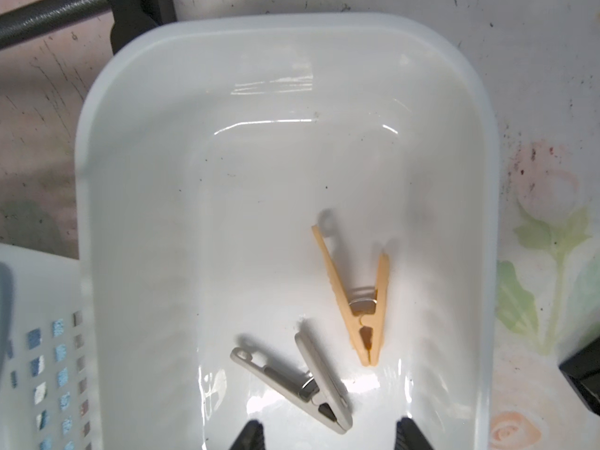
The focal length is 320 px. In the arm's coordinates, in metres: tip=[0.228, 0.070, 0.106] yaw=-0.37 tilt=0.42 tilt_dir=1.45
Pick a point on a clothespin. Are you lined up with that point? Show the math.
Clothespin: at (363, 322)
Going straight down, the gripper lands at: (341, 334)
Gap right in the image ~ 0.013 m
Gap up in the image ~ 0.009 m
Image right, in the arm's axes = (cos(yaw), sin(yaw)) = (cos(-0.37), sin(-0.37)) = (0.932, -0.362)
Image up, in the arm's axes = (-sin(yaw), cos(yaw)) = (0.362, 0.932)
Move = gap right * image right + gap up * image up = 0.013 * (0.932, -0.362) + 0.009 * (0.362, 0.932) = (0.015, 0.004) m
Target = tip + move = (0.228, 0.070) + (0.015, 0.004) = (0.243, 0.074) m
Length of the move = sqrt(0.015**2 + 0.004**2) = 0.016 m
Lined up (within 0.02 m)? 0.016 < 0.02, so yes
